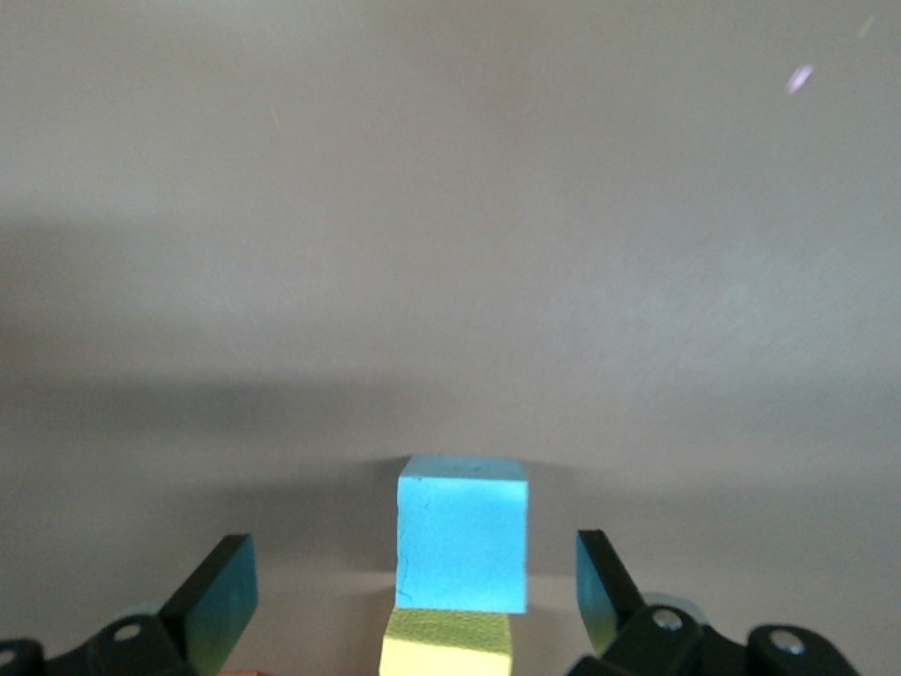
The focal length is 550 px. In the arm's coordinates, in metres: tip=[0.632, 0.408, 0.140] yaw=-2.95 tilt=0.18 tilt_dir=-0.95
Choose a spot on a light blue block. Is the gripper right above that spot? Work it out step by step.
Light blue block: pixel (461, 506)
Spot straight below the gripper: (441, 483)
Error right in the picture ≈ 0.009 m
Error up in the picture ≈ -0.010 m
Picture right, in the arm's axes = (cos(yaw), sin(yaw)) = (cos(-2.95), sin(-2.95)) = (-0.982, -0.190)
Picture up, in the arm's axes = (-sin(yaw), cos(yaw)) = (0.190, -0.982)
Move = error right × picture right + error up × picture up = 0.009 × (-0.982, -0.190) + (-0.010) × (0.190, -0.982) = (-0.011, 0.008) m
Goal = tip + move = (0.632, 0.408) + (-0.011, 0.008) = (0.621, 0.416) m
Distance to move = √((-0.011)² + 0.008²) = 0.014 m
Lined up (within 0.02 m)? 0.014 < 0.02, so yes
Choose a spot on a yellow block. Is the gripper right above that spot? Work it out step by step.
Yellow block: pixel (427, 641)
Spot straight below the gripper: (441, 483)
Error right in the picture ≈ -0.009 m
Error up in the picture ≈ -0.077 m
Picture right, in the arm's axes = (cos(yaw), sin(yaw)) = (cos(-2.95), sin(-2.95)) = (-0.982, -0.190)
Picture up, in the arm's axes = (-sin(yaw), cos(yaw)) = (0.190, -0.982)
Move = error right × picture right + error up × picture up = -0.009 × (-0.982, -0.190) + (-0.077) × (0.190, -0.982) = (-0.006, 0.077) m
Goal = tip + move = (0.632, 0.408) + (-0.006, 0.077) = (0.626, 0.485) m
Distance to move = √((-0.006)² + 0.077²) = 0.077 m
Lined up (within 0.02 m)? 0.077 ≥ 0.02, so no
